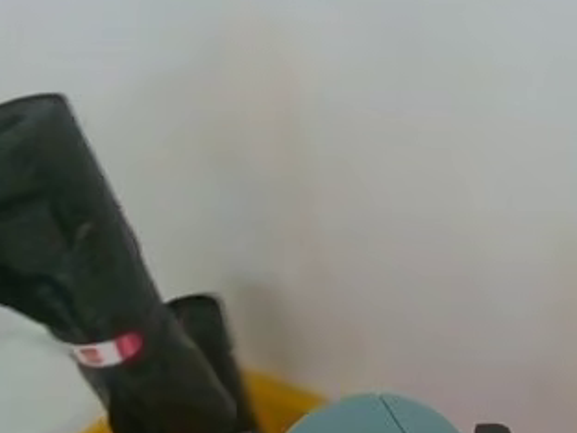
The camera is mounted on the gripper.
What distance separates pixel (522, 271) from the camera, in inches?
12.6 in
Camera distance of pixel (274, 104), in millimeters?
379 mm
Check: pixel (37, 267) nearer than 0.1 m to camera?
no
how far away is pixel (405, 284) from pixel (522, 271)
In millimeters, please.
71 mm
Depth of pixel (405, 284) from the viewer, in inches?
14.8 in
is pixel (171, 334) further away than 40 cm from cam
no
